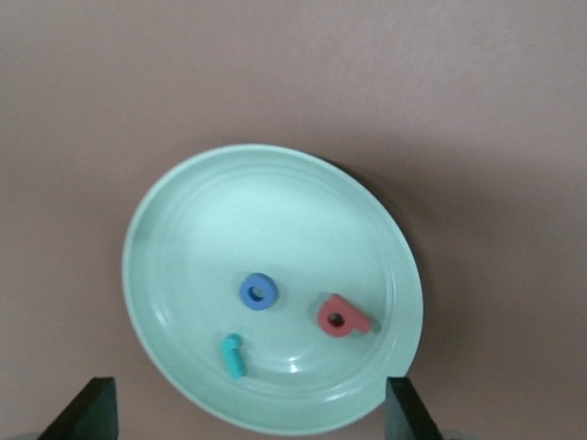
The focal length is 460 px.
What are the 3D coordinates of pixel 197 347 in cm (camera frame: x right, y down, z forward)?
(-7.0, 9.3, 33.0)

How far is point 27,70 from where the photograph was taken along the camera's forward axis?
12.40 inches

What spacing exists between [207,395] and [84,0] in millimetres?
281

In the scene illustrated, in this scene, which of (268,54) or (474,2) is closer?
(474,2)

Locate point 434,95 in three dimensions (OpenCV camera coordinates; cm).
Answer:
(7.9, -7.0, 25.6)

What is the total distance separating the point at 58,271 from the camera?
0.356m

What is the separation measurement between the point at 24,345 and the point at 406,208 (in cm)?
34.1

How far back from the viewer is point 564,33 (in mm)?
234

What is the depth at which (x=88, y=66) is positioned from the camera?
11.92 inches

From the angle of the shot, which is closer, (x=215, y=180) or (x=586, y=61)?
(x=586, y=61)

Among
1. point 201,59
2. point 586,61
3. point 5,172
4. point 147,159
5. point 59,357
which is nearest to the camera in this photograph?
point 586,61

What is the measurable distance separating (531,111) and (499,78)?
0.025m

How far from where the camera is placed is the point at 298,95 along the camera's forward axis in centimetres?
27.5

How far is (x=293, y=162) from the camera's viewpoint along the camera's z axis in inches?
10.60

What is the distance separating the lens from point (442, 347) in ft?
0.969

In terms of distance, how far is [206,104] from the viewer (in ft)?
0.952

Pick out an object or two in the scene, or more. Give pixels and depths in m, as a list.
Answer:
- green plate (166, 251): 0.315 m

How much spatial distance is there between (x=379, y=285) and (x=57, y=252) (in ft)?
0.813
